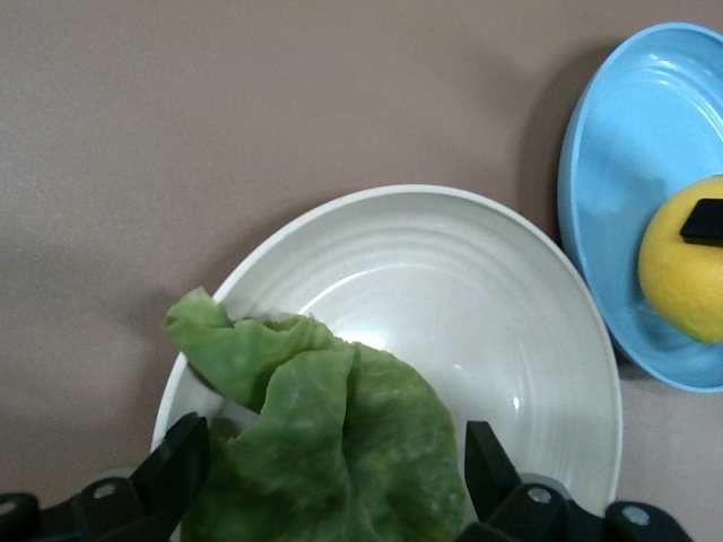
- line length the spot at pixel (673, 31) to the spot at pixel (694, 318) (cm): 15.5
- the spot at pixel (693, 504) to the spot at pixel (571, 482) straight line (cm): 12.0
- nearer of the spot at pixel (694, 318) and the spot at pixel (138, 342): spot at pixel (138, 342)
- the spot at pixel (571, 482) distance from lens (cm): 19.8
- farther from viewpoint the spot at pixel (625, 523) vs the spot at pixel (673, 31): spot at pixel (673, 31)
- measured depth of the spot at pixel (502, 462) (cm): 12.1
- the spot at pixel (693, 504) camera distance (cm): 25.5
